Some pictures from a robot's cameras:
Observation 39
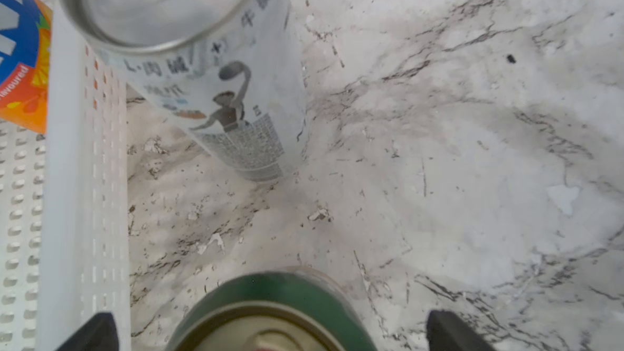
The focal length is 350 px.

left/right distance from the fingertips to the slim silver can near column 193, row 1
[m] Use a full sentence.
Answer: The off-center distance of the slim silver can near column 193, row 1 from the gripper centerline is 0.017 m left.
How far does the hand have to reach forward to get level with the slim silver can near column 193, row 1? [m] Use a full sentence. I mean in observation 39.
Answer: Projected onto the approach axis, the distance from the fingertips to the slim silver can near column 193, row 1 comes to 0.023 m.
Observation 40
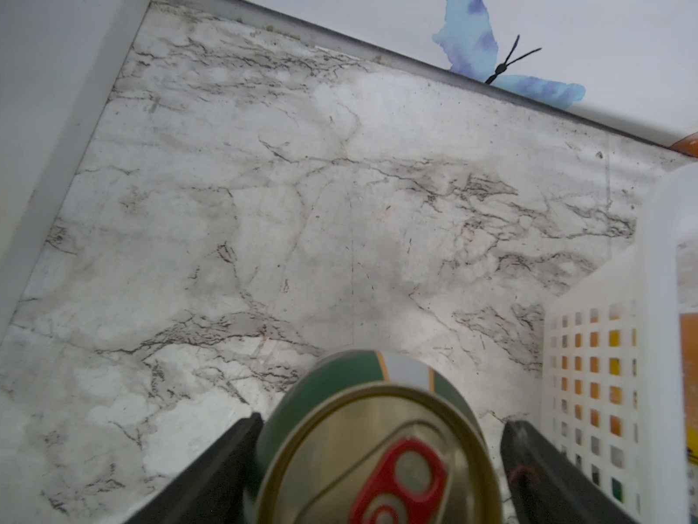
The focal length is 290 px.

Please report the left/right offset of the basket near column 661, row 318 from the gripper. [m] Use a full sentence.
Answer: To line the gripper up with the basket near column 661, row 318, it needs to move 0.085 m right.
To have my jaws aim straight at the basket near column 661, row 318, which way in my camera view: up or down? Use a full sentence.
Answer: For the fingers to point right at the basket near column 661, row 318, the wrist-cam view says move up.
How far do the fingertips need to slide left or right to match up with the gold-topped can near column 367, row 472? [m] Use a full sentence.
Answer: The arm's lateral step to align the jaws with the gold-topped can near column 367, row 472 is 0.003 m left.
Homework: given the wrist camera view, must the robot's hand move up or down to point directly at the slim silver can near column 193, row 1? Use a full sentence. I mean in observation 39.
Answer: For the fingers to point right at the slim silver can near column 193, row 1, the wrist-cam view says move up.
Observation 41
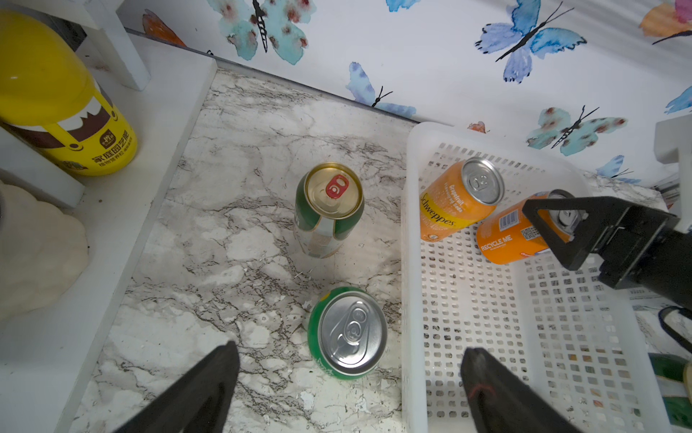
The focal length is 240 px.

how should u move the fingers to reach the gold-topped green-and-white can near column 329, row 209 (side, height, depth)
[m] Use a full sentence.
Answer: Measured from the fingertips in the gripper frame, the gold-topped green-and-white can near column 329, row 209 lies 0.017 m left, 0.002 m up and 0.128 m forward.
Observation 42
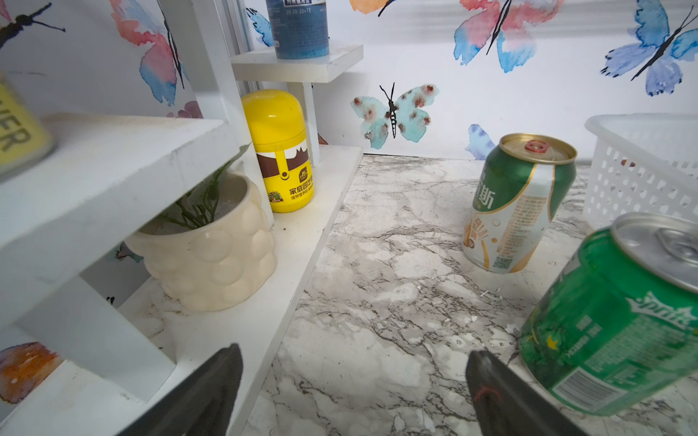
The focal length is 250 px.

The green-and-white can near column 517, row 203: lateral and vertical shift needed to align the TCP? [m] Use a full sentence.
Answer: For a straight-on approach to the green-and-white can near column 517, row 203, shift the end effector 0.131 m right and 0.012 m up.
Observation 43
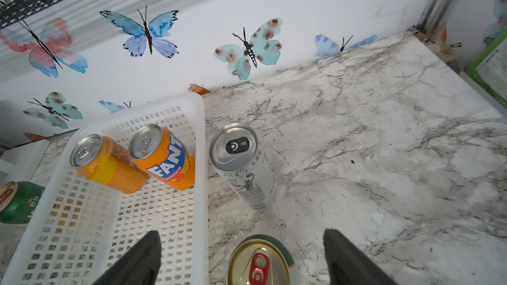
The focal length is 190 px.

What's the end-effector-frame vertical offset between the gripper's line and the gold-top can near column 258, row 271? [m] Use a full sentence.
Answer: To bring the jaws onto the gold-top can near column 258, row 271 vertically in the wrist view, the gripper should travel 0.080 m down.
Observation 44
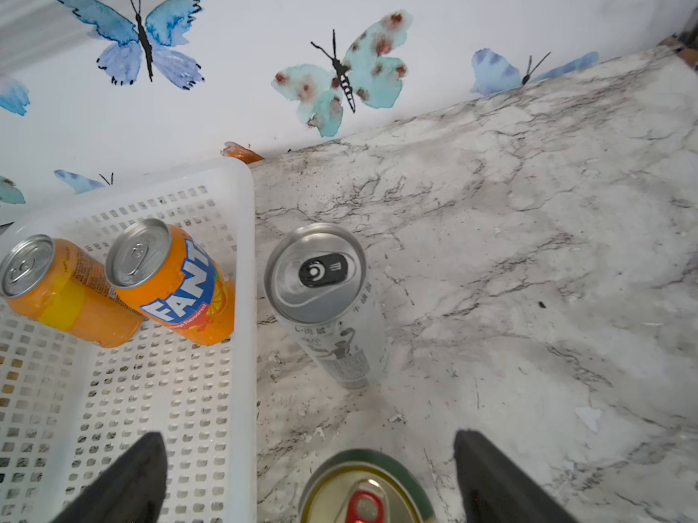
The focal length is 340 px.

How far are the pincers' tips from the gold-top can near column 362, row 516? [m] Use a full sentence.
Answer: The straight-line distance between the gripper tips and the gold-top can near column 362, row 516 is 0.073 m.
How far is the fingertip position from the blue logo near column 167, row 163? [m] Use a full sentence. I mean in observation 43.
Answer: The Euclidean distance from the gripper fingertips to the blue logo near column 167, row 163 is 0.200 m.
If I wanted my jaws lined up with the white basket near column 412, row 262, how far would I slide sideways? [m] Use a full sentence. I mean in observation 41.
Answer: The side offset from the fingertips to the white basket near column 412, row 262 works out to 0.057 m right.
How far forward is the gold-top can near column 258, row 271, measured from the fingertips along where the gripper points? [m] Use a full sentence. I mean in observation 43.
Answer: Along the gripper's pointing direction, the gold-top can near column 258, row 271 lies ahead of the fingertips by 0.033 m.
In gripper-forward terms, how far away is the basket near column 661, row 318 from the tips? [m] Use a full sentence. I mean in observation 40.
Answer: The basket near column 661, row 318 lies ahead of the gripper tips, along the gripper axis, by 0.011 m.
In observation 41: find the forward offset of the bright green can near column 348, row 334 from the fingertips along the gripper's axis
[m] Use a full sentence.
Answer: In the gripper's forward direction, the gap from the tips to the bright green can near column 348, row 334 measures 0.061 m.
